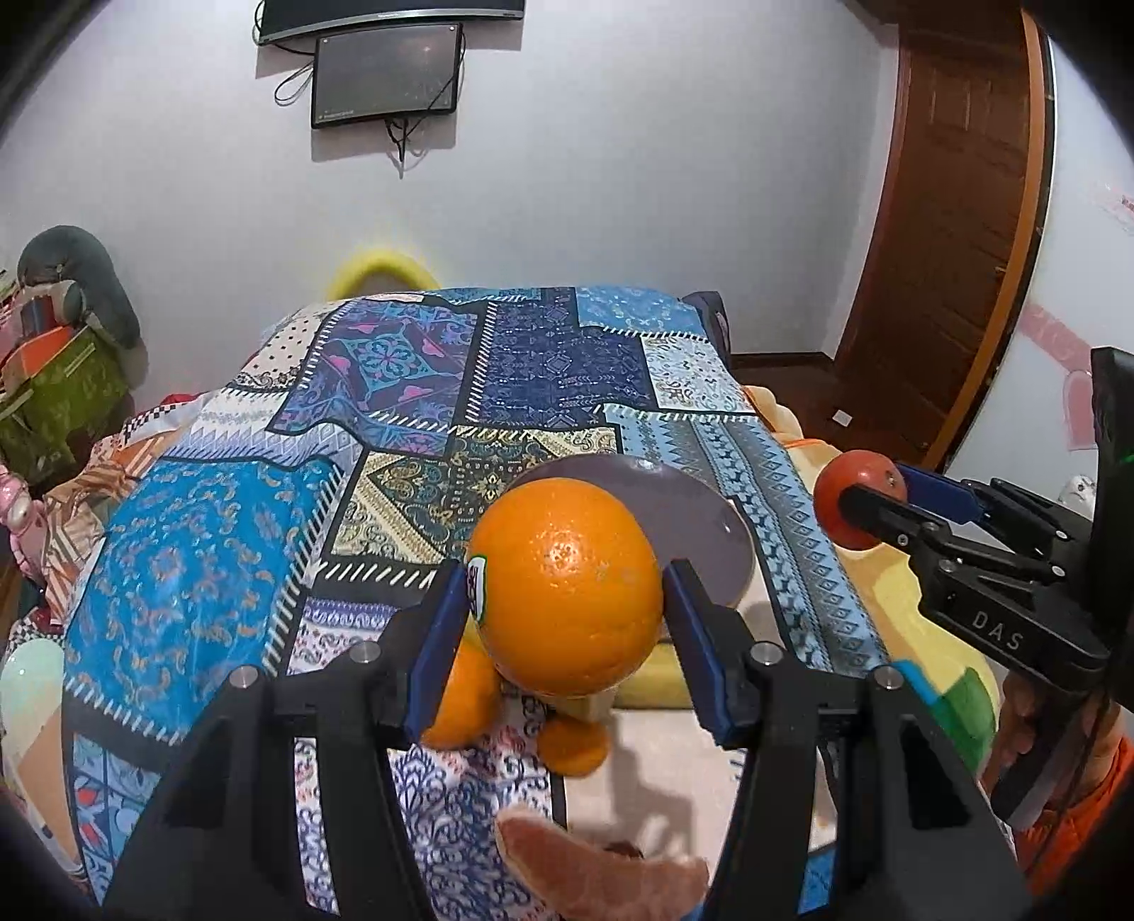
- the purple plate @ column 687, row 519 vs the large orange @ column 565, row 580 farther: the purple plate
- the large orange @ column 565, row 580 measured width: 50 millimeters
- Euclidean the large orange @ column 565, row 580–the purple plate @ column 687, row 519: 259 millimeters
